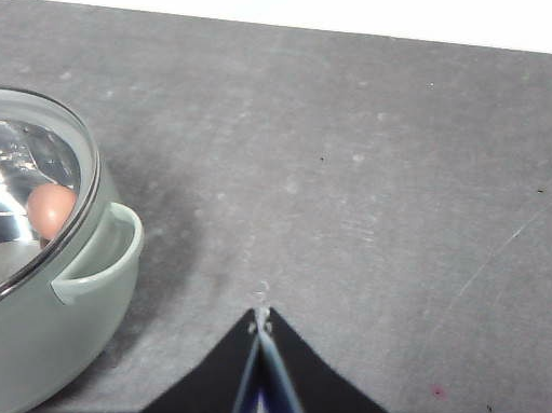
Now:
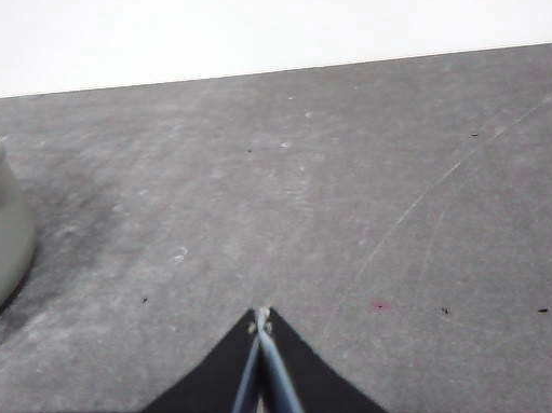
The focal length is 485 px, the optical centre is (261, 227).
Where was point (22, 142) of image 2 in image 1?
[87, 88]
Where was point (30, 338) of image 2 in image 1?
[142, 362]
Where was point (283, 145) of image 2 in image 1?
[355, 158]
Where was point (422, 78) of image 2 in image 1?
[500, 86]
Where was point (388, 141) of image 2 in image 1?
[458, 180]
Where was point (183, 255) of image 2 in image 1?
[265, 291]
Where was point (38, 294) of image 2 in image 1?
[140, 312]
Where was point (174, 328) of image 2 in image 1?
hidden
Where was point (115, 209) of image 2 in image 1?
[196, 215]
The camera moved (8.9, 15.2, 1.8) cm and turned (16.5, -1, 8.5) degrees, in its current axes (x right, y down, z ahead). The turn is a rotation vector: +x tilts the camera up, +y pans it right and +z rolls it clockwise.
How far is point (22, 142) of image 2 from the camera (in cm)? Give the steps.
In image 1: (87, 88)
Lens distortion: small
With the camera's turn undone = (87, 88) rotated by (-16.5, 1, -8.5) degrees = (94, 256)
Parallax in y = 256 - 142 = 114 px
Pixels from centre = 256 - 227 = 29 px
Depth = (focal length · move down - pixels from centre · move ahead) / parallax = (485 · 15.2 - 29 · 1.8) / 114 = (7372 - 52.2) / 114 = 7319.8 / 114 = 64.2 cm
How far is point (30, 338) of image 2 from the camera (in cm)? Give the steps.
In image 1: (142, 362)
Lens distortion: small
With the camera's turn undone = (142, 362) rotated by (-16.5, 1, -8.5) degrees = (170, 548)
Parallax in y = 548 - 338 = 210 px
Pixels from centre = 548 - 227 = 321 px
Depth = (focal length · move down - pixels from centre · move ahead) / parallax = (485 · 15.2 - 321 · 1.8) / 210 = (7372 - 577.8) / 210 = 6794.2 / 210 = 32.4 cm
